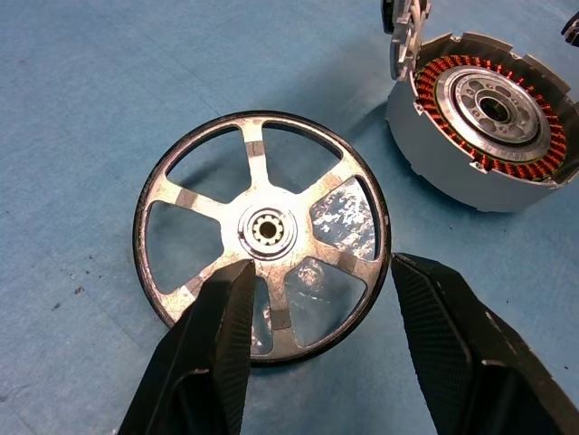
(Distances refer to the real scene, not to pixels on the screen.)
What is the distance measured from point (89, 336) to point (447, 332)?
10.8 centimetres

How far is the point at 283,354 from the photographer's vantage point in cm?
11.0

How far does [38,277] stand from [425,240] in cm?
15.2

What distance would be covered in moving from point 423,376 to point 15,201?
0.481ft

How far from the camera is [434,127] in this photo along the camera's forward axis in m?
0.144

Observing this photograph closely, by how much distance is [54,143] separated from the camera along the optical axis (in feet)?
0.463

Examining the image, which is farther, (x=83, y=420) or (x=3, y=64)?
(x=3, y=64)

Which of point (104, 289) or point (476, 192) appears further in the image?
point (476, 192)

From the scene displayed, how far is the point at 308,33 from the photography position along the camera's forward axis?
0.654 feet

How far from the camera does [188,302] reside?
0.108m

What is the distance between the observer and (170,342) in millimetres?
72

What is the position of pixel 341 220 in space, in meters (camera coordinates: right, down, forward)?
(0.022, 0.000, 0.151)

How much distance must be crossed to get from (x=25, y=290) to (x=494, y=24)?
0.319 m

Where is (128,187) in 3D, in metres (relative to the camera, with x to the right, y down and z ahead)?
(-0.063, -0.014, 0.139)

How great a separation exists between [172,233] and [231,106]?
0.069 metres

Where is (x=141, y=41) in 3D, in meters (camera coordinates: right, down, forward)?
(-0.073, -0.089, 0.174)

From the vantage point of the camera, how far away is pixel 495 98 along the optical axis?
16.8 centimetres

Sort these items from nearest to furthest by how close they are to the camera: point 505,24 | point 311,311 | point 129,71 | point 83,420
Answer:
point 83,420
point 311,311
point 129,71
point 505,24

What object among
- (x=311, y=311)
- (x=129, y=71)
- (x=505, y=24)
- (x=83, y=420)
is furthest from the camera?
(x=505, y=24)

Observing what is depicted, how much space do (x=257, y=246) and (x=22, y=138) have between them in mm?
108

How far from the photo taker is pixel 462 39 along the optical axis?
0.587ft

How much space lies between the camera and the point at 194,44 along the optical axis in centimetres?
18.0

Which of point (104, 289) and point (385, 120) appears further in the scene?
point (385, 120)
